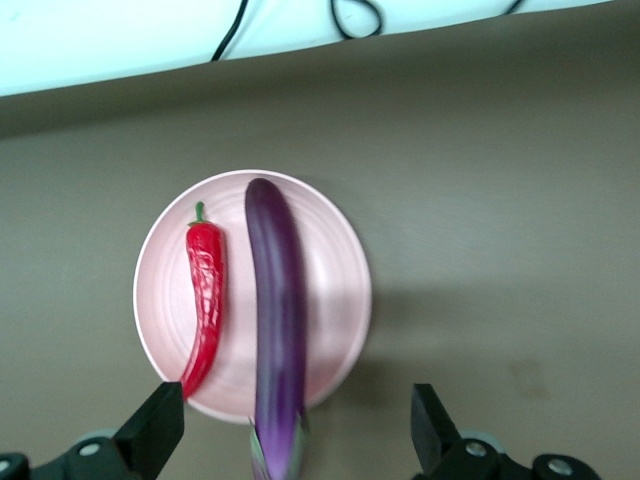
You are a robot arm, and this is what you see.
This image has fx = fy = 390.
Measure the straight-line distance from pixel (164,408) to pixel (139,329).
Options: 13.7 cm | 32.6 cm | 21.2 cm
21.2 cm

Tell me how far into the scene pixel (47,155) sits, measured from the camera.
Options: 14.5 cm | 38.2 cm | 8.9 cm | 23.5 cm
38.2 cm

How far away does pixel (139,329) sit from the point where this was shot?
Options: 53.1 cm | 32.0 cm | 11.6 cm | 19.2 cm
32.0 cm

What is the depth value of pixel (242,51)?
Options: 199.2 cm | 35.4 cm | 112.0 cm | 63.0 cm
35.4 cm

what is distance of pixel (471,62) to the camera
Options: 30.9 cm | 58.5 cm | 110.7 cm | 16.3 cm
30.9 cm

Calculate the distance from pixel (471,62) to pixel (401,280).
Options: 18.4 cm | 9.8 cm
18.4 cm

Determine whether pixel (164,408) or pixel (106,306) is closer to the camera.
Options: pixel (106,306) | pixel (164,408)
pixel (164,408)

If I drew a straight line from pixel (106,306) to pixel (242,51), how long would it be?
Options: 26.8 cm | 53.2 cm
26.8 cm

